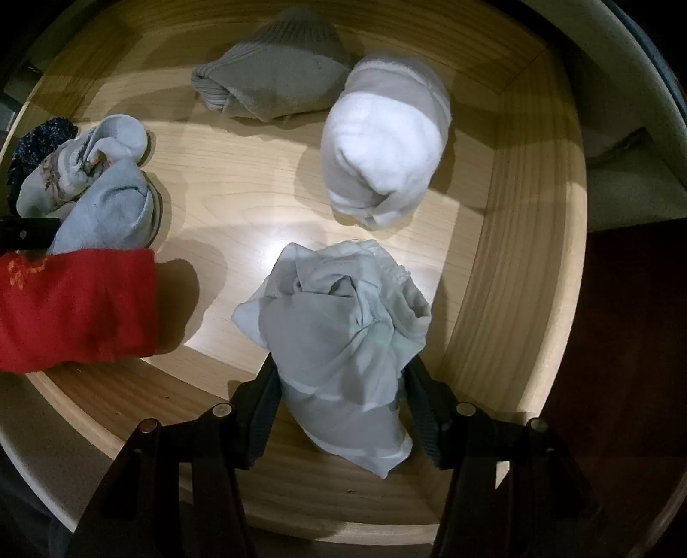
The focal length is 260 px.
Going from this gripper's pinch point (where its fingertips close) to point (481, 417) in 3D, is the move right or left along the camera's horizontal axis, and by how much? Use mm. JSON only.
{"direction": "right", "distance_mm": 43}

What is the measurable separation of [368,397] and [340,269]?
4.8 centimetres

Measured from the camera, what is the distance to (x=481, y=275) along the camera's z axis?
0.455ft

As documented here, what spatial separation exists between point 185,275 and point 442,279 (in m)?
0.148

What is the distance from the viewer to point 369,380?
9.0 cm

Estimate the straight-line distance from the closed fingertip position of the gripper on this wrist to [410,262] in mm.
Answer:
63

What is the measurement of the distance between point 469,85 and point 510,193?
103 mm

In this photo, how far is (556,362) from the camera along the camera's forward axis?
7.9cm

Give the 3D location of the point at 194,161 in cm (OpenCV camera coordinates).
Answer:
(-9.1, -7.7, 13.3)

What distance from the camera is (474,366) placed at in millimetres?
123

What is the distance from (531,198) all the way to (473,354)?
0.296 ft

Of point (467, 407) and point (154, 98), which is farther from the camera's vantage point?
point (154, 98)

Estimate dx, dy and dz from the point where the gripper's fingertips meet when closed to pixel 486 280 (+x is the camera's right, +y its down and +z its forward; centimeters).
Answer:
(8.1, -3.9, 0.5)

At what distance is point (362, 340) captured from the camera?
0.092m

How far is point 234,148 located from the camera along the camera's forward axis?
135 millimetres

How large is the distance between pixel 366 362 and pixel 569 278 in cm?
9.0

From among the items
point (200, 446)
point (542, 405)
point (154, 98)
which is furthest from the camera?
point (154, 98)

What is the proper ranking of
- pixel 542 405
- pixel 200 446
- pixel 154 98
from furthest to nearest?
1. pixel 154 98
2. pixel 542 405
3. pixel 200 446

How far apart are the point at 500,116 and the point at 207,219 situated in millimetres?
218

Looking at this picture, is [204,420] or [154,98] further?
[154,98]

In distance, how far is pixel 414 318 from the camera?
0.326 feet

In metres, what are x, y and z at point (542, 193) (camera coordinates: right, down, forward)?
(0.101, -0.047, 0.099)

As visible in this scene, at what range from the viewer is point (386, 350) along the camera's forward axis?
3.64 inches

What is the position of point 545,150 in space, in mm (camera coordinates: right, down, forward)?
(110, -73, 97)

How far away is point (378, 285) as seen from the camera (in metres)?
0.097

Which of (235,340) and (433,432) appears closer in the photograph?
(433,432)
